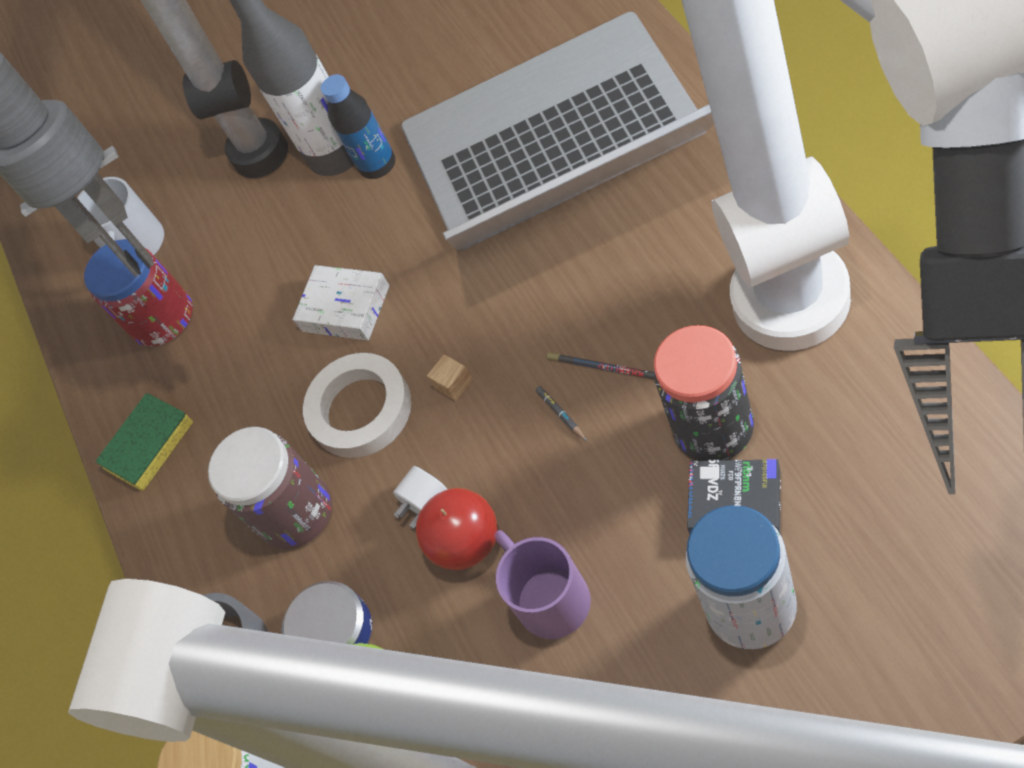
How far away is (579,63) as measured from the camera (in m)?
1.575

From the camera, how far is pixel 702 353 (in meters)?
1.193

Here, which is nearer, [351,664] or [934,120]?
[351,664]

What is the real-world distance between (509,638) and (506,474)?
175 mm

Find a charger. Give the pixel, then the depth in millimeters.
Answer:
(416, 492), 1323 millimeters

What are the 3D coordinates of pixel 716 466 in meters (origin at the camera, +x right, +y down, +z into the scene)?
(0.197, 0.079, 1.260)

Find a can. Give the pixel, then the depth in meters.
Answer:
[328, 614], 1.285 meters

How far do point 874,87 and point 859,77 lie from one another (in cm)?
3.6

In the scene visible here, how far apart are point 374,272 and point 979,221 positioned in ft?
2.601

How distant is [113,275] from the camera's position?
1468 millimetres

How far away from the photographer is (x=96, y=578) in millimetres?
2228

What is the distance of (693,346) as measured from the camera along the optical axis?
47.19 inches

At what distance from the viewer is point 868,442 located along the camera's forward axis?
4.140ft

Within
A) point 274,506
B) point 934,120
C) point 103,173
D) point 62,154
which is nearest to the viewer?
point 934,120

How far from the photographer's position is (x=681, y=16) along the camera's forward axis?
2492 mm

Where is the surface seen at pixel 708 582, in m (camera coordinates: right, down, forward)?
(0.162, 0.163, 1.078)

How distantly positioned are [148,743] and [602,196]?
117.5cm

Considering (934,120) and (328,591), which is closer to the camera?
(934,120)

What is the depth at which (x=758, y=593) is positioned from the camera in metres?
1.080
